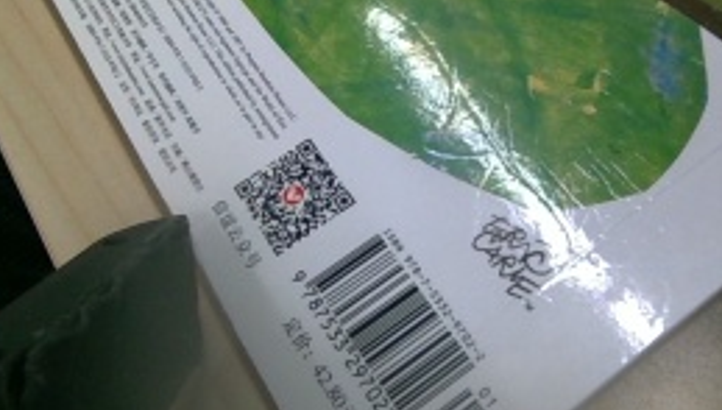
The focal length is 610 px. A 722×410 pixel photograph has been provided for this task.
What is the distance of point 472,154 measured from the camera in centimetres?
10.2

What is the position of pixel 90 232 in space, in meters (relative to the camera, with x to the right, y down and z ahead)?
(-0.049, 0.005, 0.117)

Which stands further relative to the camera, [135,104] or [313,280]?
[135,104]

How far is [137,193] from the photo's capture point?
4.74 inches

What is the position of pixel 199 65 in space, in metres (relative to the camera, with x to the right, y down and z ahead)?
(-0.031, -0.027, 0.121)

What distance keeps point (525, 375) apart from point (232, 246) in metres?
0.052

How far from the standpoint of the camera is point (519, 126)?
0.102m

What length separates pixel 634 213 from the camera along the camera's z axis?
3.66 inches

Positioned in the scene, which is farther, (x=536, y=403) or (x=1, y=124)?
(x=1, y=124)

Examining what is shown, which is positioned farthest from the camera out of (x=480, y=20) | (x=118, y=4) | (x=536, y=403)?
(x=118, y=4)

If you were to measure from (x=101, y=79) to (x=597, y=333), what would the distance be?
4.09 inches

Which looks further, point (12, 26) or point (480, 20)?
point (12, 26)

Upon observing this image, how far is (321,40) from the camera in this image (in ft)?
0.383

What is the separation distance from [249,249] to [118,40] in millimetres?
56

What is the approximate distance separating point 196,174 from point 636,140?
0.253ft

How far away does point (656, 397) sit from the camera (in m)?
0.092

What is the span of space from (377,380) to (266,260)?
27 millimetres

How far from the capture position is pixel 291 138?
0.363ft

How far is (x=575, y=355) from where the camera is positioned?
87 mm

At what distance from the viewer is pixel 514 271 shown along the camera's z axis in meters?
0.094

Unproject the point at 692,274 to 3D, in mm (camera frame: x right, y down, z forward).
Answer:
(51, 11, 88)

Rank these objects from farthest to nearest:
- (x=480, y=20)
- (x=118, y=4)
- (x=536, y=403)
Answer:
(x=118, y=4) → (x=480, y=20) → (x=536, y=403)

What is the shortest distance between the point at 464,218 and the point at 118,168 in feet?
0.226
